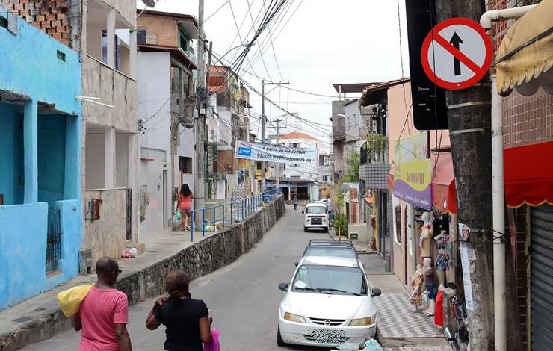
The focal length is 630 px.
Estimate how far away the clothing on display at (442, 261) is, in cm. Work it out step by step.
Edges: (441, 253), (441, 270)
Real size ≈ 30.6 cm
Size in the image = 270 - 253 = 17 px
Depth = focal length · real size / size in the image = 630 · 30.6 / 17 = 1134.0 cm
